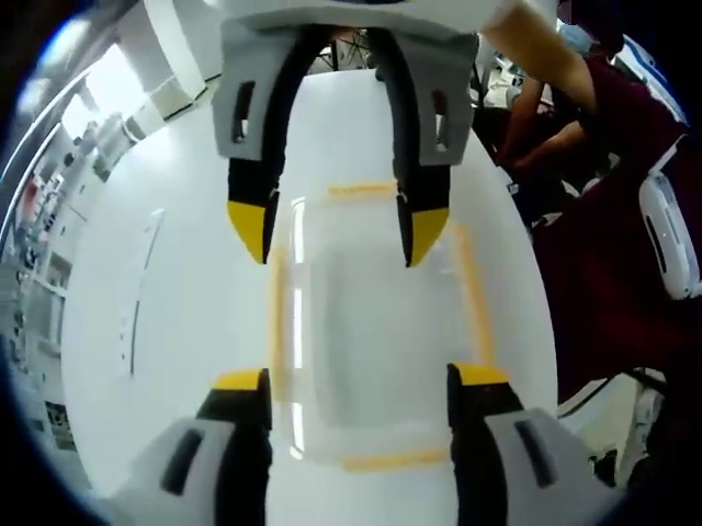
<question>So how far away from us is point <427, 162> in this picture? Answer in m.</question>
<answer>0.095</answer>
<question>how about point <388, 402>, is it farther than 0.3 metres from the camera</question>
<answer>no</answer>
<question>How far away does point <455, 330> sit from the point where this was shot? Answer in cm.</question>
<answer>20.4</answer>
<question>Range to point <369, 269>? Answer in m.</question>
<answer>0.235</answer>
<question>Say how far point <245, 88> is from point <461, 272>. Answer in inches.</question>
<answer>9.4</answer>
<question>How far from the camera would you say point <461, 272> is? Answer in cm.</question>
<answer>22.7</answer>
